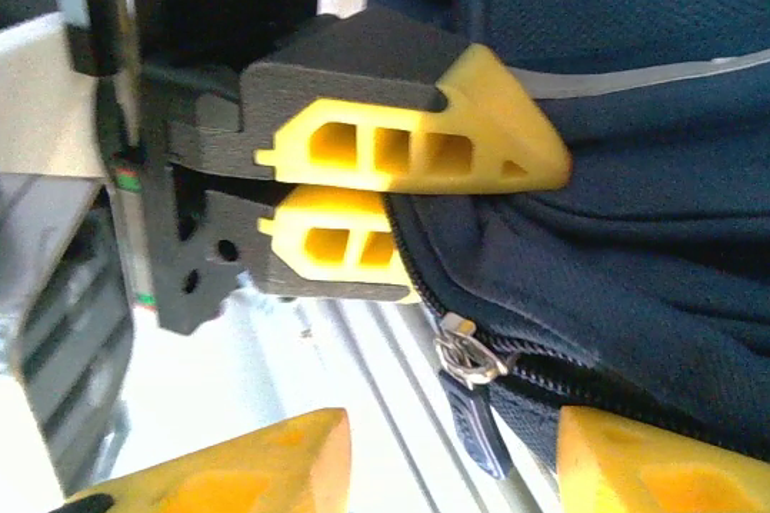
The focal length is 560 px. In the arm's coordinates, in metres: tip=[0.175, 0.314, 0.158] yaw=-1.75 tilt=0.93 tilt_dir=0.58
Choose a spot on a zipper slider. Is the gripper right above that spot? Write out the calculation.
Zipper slider: pixel (470, 363)
Where the gripper would land: (495, 426)
Error right in the picture ≈ 0.002 m
Error up in the picture ≈ 0.012 m
Picture right, in the arm's axes = (cos(yaw), sin(yaw)) = (cos(-1.75), sin(-1.75)) = (-0.178, -0.984)
Picture up, in the arm's axes = (-sin(yaw), cos(yaw)) = (0.984, -0.178)
Move = error right × picture right + error up × picture up = 0.002 × (-0.178, -0.984) + 0.012 × (0.984, -0.178) = (0.011, -0.004) m
New position = tip + move = (0.175, 0.314) + (0.011, -0.004) = (0.186, 0.310) m
Distance to move = √(0.011² + (-0.004)²) = 0.012 m
Lined up (within 0.02 m)? 0.012 < 0.02, so yes
